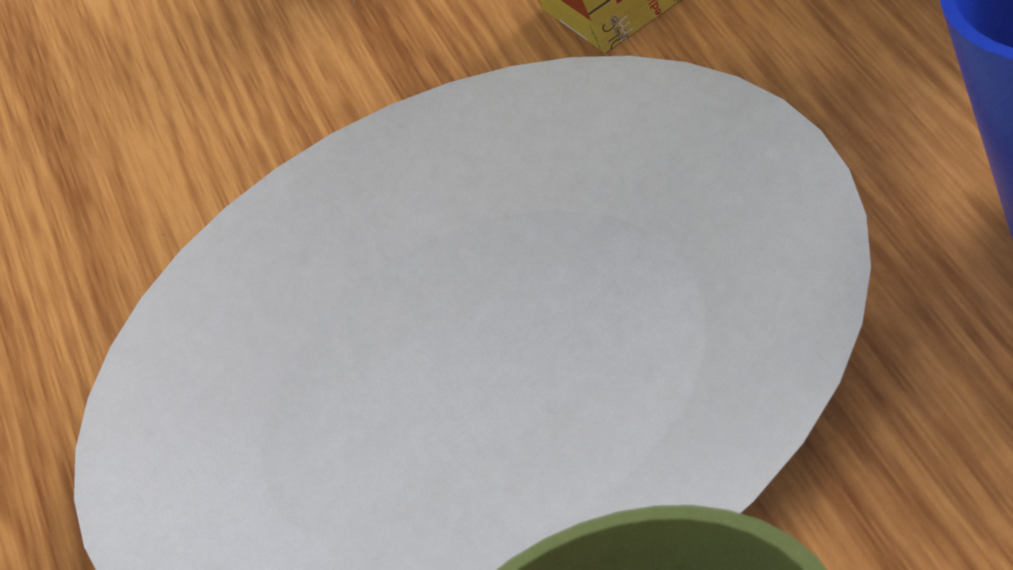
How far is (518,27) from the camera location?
0.720 meters

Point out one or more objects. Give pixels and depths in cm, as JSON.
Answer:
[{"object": "plate", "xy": [482, 328], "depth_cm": 62.2}]

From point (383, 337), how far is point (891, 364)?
0.140 m

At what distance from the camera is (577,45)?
0.703 meters

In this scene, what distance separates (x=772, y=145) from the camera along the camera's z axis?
0.613 metres

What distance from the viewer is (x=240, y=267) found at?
660 millimetres

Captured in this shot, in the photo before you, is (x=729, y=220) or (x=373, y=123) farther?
(x=373, y=123)

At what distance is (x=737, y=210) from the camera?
1.998ft

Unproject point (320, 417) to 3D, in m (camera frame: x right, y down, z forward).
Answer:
(-0.048, 0.034, 0.620)

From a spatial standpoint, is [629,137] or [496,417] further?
[629,137]

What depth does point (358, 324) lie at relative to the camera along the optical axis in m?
0.641

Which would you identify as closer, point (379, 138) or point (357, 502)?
point (357, 502)

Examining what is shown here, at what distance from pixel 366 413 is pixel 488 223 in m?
0.069

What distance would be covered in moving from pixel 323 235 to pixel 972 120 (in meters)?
0.178

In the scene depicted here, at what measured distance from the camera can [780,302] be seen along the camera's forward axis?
1.896 ft

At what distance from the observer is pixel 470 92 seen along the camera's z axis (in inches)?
26.49

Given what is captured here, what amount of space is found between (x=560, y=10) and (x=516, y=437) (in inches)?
6.55

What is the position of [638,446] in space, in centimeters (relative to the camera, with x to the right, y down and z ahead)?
(3.1, 3.8, 57.2)
